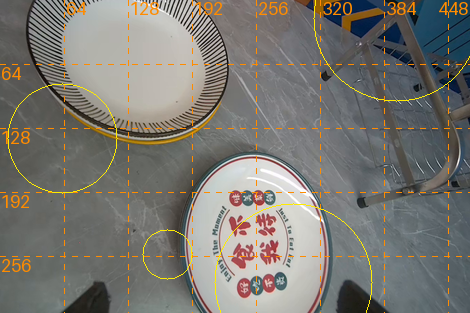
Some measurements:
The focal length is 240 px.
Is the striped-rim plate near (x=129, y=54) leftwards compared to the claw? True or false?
True.
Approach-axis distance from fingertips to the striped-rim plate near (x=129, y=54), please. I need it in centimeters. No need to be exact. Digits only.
24
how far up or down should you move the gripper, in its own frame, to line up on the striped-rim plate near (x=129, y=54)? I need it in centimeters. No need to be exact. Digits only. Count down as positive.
-7
